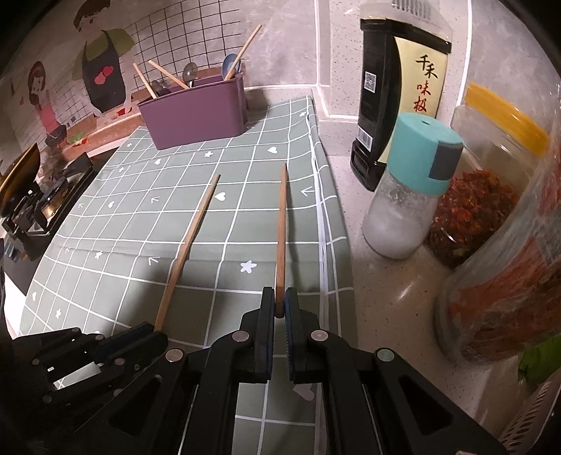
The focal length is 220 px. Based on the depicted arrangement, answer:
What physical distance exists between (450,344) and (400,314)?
0.052 m

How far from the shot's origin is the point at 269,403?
0.362ft

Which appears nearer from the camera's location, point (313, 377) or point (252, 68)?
point (313, 377)

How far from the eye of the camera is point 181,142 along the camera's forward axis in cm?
34.0

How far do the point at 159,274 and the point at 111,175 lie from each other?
0.299 metres

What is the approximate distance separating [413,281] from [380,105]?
0.533 feet

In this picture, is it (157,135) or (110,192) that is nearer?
(110,192)

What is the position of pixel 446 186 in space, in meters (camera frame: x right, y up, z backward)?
(0.113, 0.035, -0.110)

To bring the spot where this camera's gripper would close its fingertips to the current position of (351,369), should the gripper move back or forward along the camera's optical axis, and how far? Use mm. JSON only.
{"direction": "back", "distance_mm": 70}

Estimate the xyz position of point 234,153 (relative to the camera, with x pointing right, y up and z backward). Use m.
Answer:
(-0.067, 0.123, -0.296)

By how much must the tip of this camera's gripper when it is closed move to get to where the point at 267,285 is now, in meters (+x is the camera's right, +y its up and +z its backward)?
(-0.010, -0.001, -0.037)

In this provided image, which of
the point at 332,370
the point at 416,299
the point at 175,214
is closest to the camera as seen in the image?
the point at 332,370

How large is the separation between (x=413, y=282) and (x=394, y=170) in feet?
0.327

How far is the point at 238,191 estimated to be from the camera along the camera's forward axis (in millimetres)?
244

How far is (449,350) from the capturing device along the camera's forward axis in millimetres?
110

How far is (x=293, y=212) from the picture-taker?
0.702ft

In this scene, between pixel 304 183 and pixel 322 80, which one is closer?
pixel 304 183

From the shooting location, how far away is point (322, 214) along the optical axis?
203mm

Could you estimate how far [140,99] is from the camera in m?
0.379

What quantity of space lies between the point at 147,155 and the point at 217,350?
412mm

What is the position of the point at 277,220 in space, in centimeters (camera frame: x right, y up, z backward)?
(-0.2, 1.7, -21.0)

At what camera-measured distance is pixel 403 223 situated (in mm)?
145

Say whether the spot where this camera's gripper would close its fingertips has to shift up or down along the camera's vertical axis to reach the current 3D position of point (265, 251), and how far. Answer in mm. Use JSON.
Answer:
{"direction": "up", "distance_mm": 25}

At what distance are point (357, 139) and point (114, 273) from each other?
313mm

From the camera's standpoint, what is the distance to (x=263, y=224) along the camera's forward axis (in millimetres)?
209

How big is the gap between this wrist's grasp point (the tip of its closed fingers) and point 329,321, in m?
0.041

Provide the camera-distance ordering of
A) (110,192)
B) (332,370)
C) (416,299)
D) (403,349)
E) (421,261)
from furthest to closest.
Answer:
(110,192) → (421,261) → (416,299) → (403,349) → (332,370)
